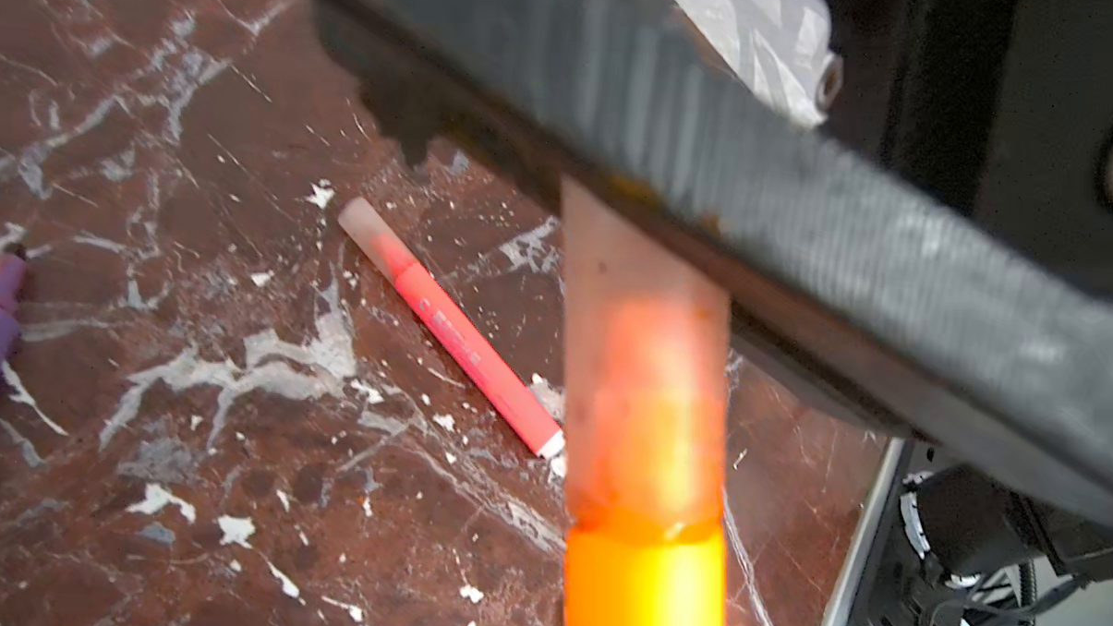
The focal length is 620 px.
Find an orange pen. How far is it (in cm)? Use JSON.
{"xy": [646, 317], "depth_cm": 5.2}
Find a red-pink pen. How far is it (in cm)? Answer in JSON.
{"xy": [363, 224], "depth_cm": 27.0}
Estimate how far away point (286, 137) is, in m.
0.280
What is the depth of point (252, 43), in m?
0.290
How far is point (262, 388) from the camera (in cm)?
22.9
